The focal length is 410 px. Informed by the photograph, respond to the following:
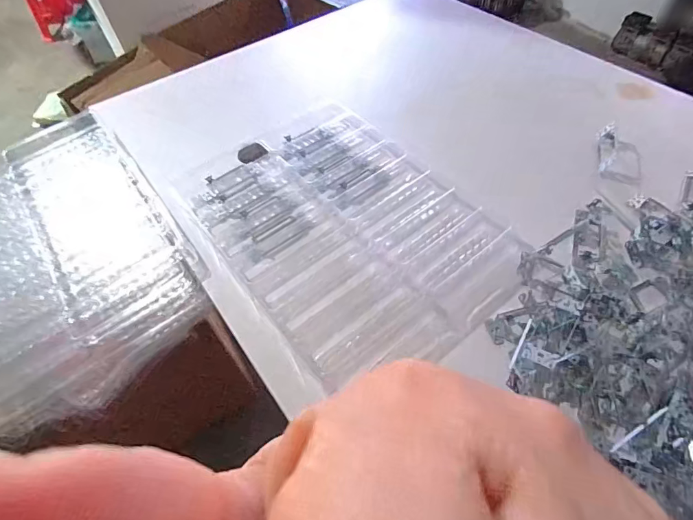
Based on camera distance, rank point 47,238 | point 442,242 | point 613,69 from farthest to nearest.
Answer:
point 613,69 → point 47,238 → point 442,242

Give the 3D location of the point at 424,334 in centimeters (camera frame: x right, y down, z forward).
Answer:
(9.6, 9.1, 50.6)

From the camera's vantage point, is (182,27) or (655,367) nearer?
(655,367)

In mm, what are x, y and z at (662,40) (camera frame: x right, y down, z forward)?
(1537, -1065, 1945)

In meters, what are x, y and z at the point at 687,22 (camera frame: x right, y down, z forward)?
(1.565, -1.090, 1.830)

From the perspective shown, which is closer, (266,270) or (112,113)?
(266,270)

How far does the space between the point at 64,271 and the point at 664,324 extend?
2.625 feet

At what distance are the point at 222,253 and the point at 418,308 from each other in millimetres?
288

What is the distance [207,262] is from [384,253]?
0.25 metres

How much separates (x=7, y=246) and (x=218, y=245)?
33.5 cm

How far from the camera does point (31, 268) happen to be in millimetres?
616

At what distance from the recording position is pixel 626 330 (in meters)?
0.48

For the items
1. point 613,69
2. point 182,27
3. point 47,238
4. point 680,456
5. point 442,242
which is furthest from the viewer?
point 182,27

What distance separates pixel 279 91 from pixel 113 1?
112.0 cm

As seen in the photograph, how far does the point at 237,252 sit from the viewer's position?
0.60 meters

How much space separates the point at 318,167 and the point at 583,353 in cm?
46.1

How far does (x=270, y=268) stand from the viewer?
58.1 cm

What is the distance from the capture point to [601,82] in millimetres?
781

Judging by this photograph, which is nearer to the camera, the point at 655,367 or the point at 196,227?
the point at 655,367

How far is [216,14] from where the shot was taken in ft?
5.01

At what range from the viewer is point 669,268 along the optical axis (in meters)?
0.54

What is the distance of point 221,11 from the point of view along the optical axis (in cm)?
154.0

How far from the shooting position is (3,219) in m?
0.67
